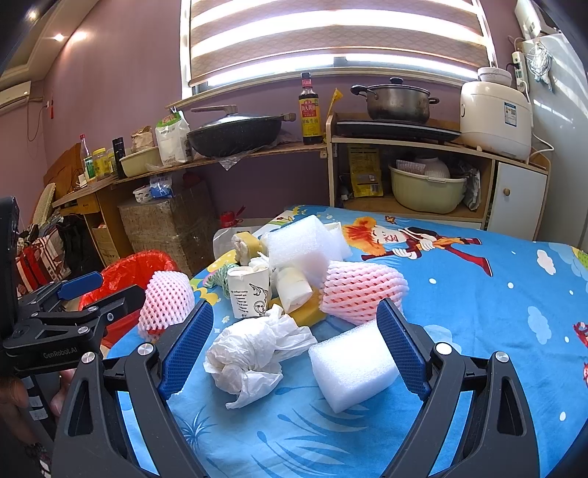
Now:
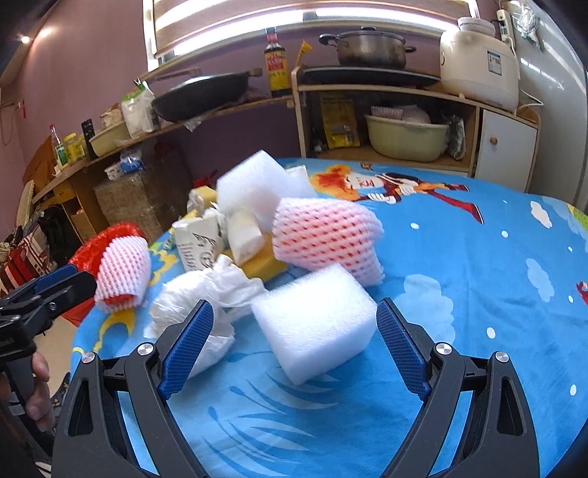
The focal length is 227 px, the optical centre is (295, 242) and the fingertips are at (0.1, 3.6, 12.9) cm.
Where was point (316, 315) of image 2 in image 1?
[362, 360]
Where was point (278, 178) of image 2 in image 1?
[325, 240]
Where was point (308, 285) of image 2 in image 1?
[354, 336]
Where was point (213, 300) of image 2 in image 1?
[270, 344]
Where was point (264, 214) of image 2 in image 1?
[315, 273]
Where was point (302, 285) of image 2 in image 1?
[349, 336]
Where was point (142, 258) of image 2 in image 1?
[189, 295]
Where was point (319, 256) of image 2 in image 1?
[359, 312]
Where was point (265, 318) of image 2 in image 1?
[322, 362]
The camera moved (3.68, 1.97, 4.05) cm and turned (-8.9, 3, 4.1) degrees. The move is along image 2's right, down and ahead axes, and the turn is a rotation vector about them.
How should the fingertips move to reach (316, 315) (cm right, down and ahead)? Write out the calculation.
Match in image 1: (362, 360)
Lens distortion: too large to triangulate
Estimated depth: about 13.1 cm
Right of the camera: about 1.2 cm
Down from the camera: about 4.4 cm
From the fingertips = (right, down, depth) - fingertips = (1.2, 4.4, 13.1) - (0.1, 3.6, 12.9) = (1.1, 0.8, 0.2) cm
Between the fingers? yes
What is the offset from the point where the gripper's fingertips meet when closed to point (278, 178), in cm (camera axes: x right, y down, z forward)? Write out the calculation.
Match in image 1: (325, 240)
Lens distortion: small
With the camera's turn undone = (325, 240) rotated by (8.9, -3, -4.1) degrees = (312, 203)
Shift in x = 312 - 278 = 34 px
Pixels from centre = 312 - 295 = 17 px
Depth = (focal length * move right - pixels from centre * move ahead) / shift = (227 * 3.68 - 17 * 4.05) / 34 = (835.36 - 68.85) / 34 = 766.51 / 34 = 22.5 cm
Right of the camera: about -1.8 cm
Down from the camera: about -6.6 cm
From the fingertips = (right, down, depth) - fingertips = (-1.8, -6.6, 22.5) - (0.1, 3.6, 12.9) = (-1.9, -10.2, 9.6) cm
Between the fingers? no
